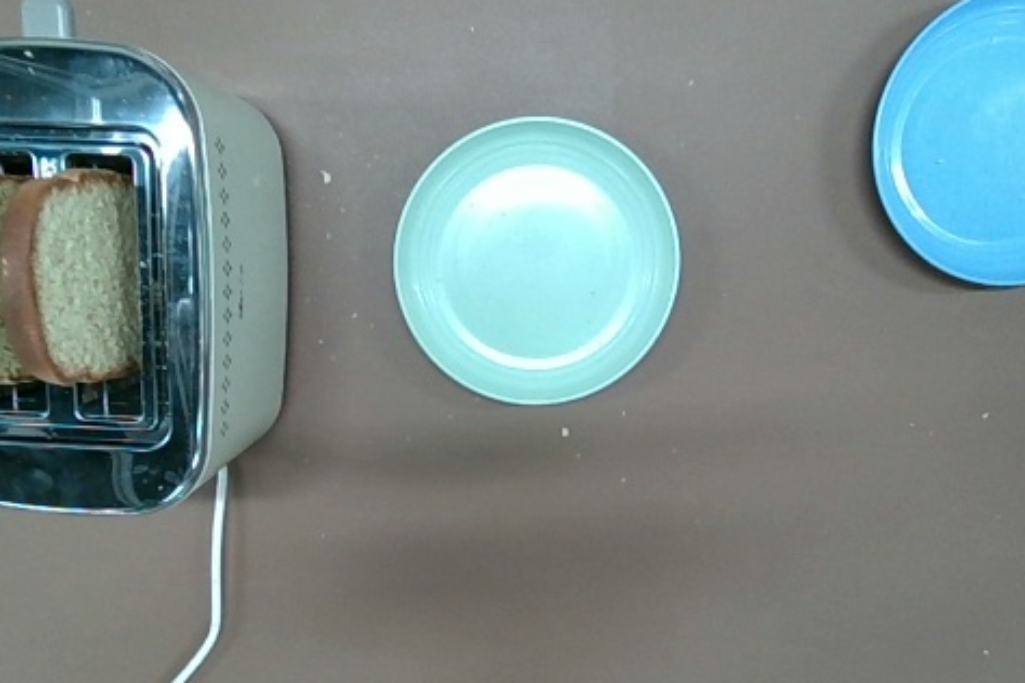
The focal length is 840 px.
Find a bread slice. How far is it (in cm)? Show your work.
Location: (70, 243)
Edges: (65, 172), (74, 383)
Apparent size = √((74 − 65)² + (383 − 172)²) = 211 px
Actual size ≈ 10.3 cm
Depth = focal length × actual size / apparent size = 840 × 10.3 / 211 = 41.0 cm
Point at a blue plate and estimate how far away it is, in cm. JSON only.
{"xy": [1021, 128], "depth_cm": 57.4}
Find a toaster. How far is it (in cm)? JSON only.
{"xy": [44, 102], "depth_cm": 41.7}
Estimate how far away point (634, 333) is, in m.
0.599
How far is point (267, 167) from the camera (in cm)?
54.3
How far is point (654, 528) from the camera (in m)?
0.643
